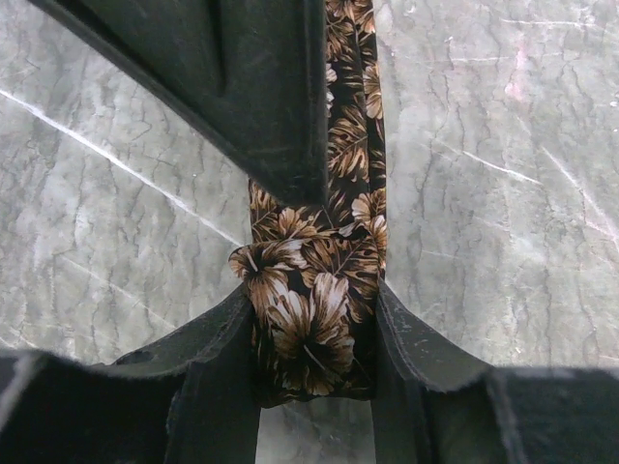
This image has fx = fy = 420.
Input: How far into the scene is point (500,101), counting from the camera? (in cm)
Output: 16.5 centimetres
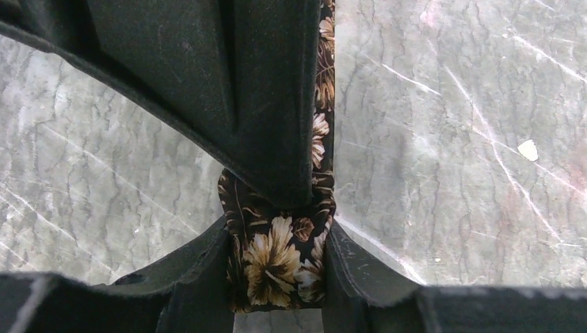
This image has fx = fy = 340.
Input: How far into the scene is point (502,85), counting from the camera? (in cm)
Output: 16.7 centimetres
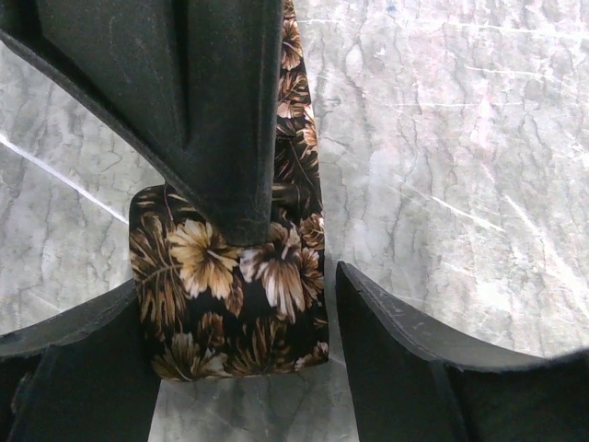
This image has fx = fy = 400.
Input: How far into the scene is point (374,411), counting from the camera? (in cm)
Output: 9.7 centimetres
